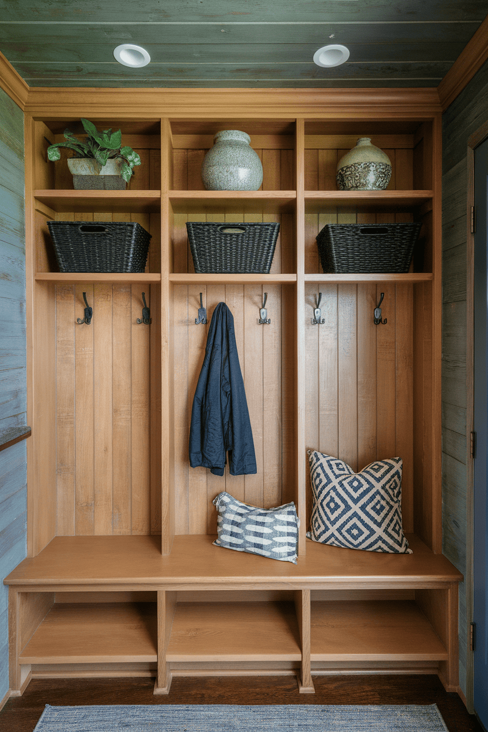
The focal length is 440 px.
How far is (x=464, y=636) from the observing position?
1699 millimetres

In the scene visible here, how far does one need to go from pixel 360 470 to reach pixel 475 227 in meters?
1.19

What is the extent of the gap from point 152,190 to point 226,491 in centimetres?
144

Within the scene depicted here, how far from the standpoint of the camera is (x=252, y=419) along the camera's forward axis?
2178mm

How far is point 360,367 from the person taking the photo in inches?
85.7

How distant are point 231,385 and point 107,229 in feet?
2.83

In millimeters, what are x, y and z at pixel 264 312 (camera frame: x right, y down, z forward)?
(100, -258, 2117)

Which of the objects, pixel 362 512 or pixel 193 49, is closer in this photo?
pixel 193 49

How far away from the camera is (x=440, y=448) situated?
1.94 metres

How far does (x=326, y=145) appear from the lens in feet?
7.02

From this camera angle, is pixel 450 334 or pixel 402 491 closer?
pixel 450 334

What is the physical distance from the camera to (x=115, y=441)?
7.15 feet

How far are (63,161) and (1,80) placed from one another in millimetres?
459

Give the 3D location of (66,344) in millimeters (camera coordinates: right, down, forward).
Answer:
(-873, -105, 2164)

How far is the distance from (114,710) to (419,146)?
2738mm

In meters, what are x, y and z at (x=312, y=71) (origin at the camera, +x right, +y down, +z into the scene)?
(0.27, -1.17, 1.74)

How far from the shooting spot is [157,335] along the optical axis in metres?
2.16

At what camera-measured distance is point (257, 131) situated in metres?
2.06

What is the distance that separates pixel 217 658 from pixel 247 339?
1.37 metres

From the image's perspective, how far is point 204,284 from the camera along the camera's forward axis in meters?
2.14
